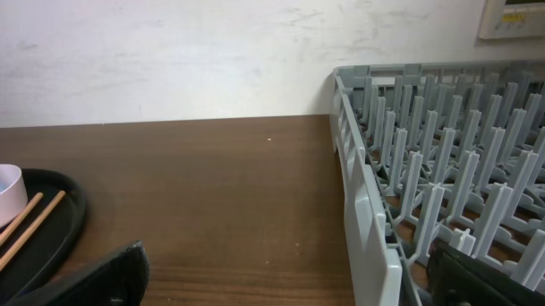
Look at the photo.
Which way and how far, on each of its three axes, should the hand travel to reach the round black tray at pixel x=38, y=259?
10.5 in left, 6.5 in down, 6.3 in forward.
